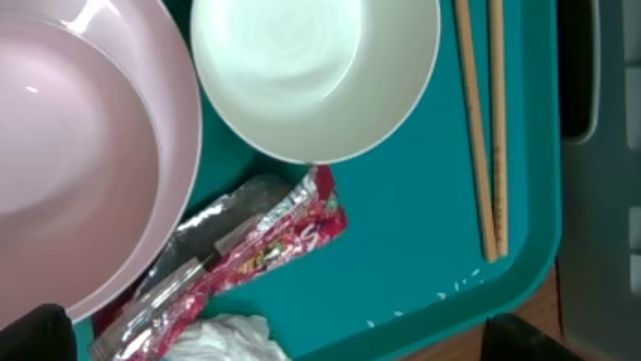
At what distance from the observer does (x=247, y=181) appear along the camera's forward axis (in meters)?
0.299

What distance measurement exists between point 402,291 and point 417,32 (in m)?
0.164

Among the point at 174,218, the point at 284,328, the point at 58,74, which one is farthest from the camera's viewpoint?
the point at 284,328

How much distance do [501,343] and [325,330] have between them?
27.4 centimetres

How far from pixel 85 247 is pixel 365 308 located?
175mm

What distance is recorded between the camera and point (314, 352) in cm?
35.6

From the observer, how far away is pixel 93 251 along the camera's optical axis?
0.835 ft

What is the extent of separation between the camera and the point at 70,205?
0.261 m

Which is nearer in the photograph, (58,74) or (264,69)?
(58,74)

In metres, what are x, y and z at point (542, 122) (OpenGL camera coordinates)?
(0.137, 0.037, -0.378)

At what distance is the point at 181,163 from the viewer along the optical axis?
0.274m

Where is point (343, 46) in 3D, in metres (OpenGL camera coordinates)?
(0.012, 0.070, -0.310)

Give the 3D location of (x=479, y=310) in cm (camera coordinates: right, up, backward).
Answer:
(9.9, -8.1, -39.2)

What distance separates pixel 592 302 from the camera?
0.419 meters

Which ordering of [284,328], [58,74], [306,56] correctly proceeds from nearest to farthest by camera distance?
[58,74] → [306,56] → [284,328]

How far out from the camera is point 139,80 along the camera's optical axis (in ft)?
0.865

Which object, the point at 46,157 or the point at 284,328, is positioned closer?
the point at 46,157

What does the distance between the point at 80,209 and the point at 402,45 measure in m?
0.170

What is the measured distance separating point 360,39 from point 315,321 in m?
0.161

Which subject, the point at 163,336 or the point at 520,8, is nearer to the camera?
the point at 163,336

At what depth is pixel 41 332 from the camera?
0.271 ft

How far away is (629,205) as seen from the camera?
1.202ft

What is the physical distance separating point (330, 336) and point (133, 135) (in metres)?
0.179
